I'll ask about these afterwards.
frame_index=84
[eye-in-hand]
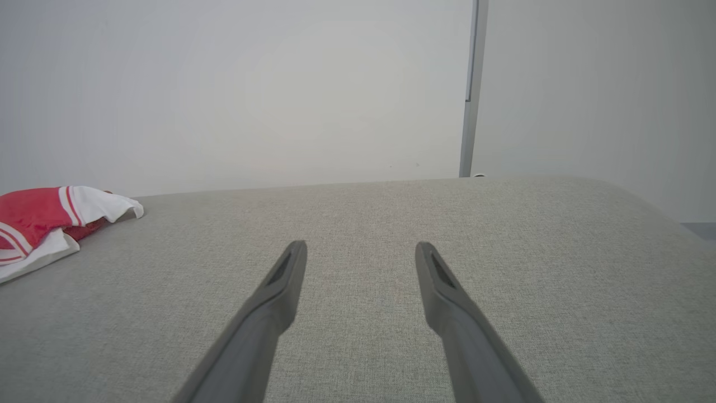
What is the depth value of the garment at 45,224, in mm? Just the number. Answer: 356
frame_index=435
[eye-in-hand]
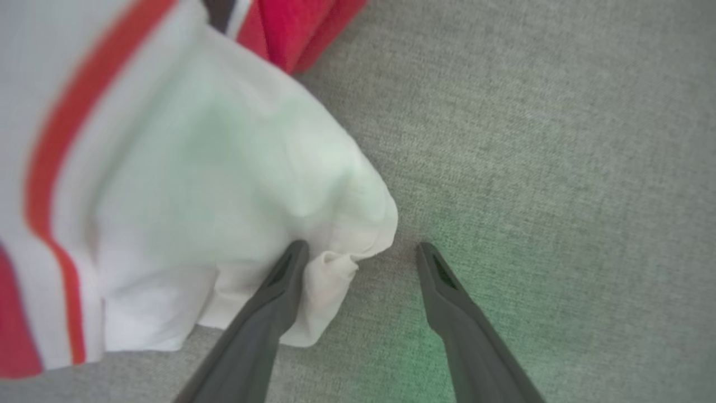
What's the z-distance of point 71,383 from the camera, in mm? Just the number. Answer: 90
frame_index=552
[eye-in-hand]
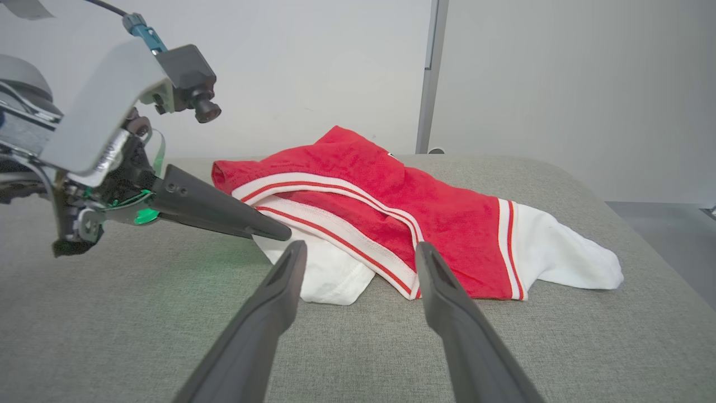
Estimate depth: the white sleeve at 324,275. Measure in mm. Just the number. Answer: 222
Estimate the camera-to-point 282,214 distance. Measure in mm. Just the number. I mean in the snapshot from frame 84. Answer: 388
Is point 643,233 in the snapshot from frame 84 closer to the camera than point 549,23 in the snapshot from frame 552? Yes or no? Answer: Yes.
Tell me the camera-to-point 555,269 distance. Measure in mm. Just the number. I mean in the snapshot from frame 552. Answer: 247
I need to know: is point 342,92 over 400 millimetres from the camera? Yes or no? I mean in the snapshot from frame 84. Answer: Yes.
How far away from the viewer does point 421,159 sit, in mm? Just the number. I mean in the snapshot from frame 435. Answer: 95
